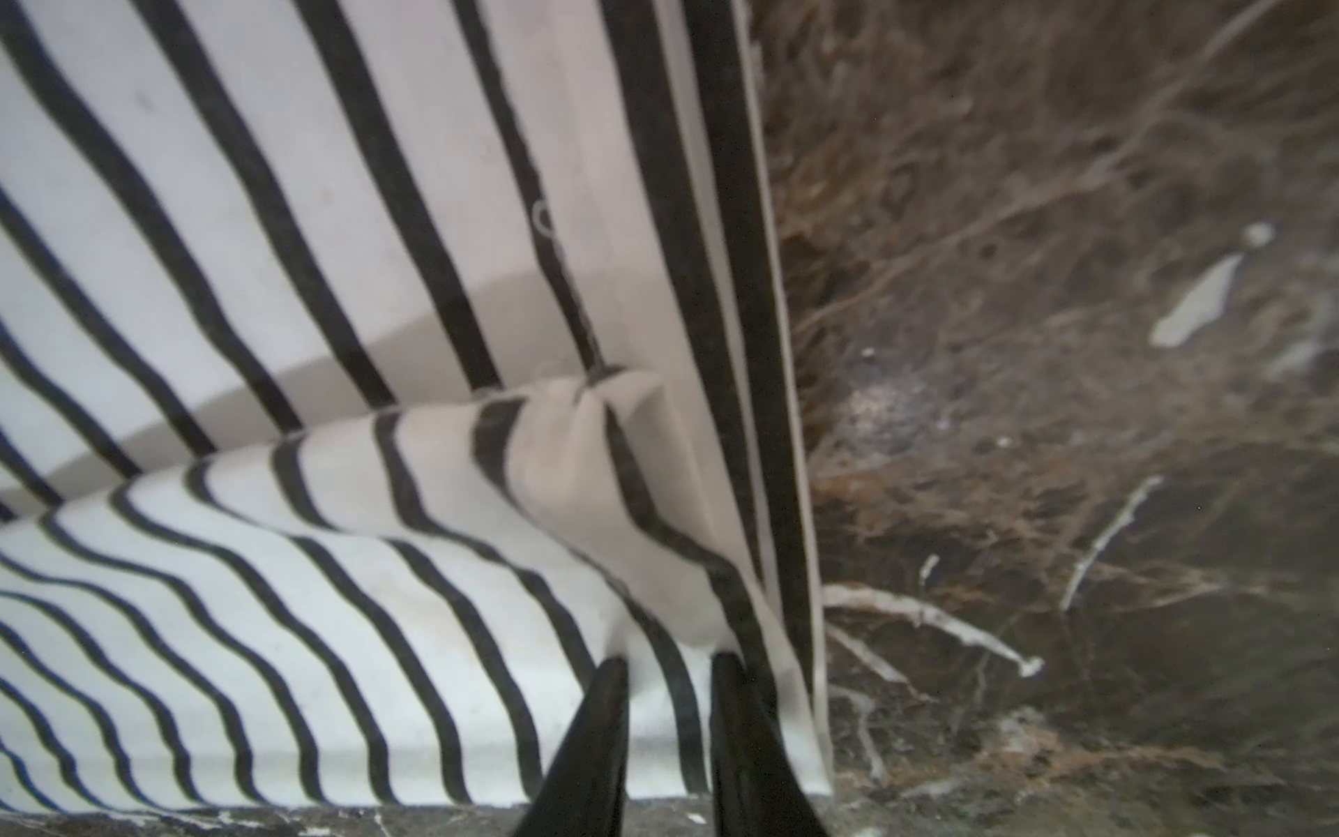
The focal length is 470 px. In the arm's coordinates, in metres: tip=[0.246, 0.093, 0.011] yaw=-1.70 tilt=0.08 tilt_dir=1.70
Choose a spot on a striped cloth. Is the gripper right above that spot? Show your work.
Striped cloth: at (346, 216)
Spot straight below the gripper: (670, 678)
Offset right in the picture ≈ -0.044 m
Offset up in the picture ≈ 0.081 m
Picture right, in the arm's axes = (cos(yaw), sin(yaw)) = (cos(-1.70), sin(-1.70)) = (-0.129, -0.992)
Picture up, in the arm's axes = (-sin(yaw), cos(yaw)) = (0.992, -0.129)
Move = offset right · picture right + offset up · picture up = -0.044 · (-0.129, -0.992) + 0.081 · (0.992, -0.129) = (0.086, 0.033) m
Target = tip + move = (0.246, 0.093) + (0.086, 0.033) = (0.332, 0.126) m
Distance to move = √(0.086² + 0.033²) = 0.092 m
Lined up (within 0.02 m)? 0.092 ≥ 0.02, so no
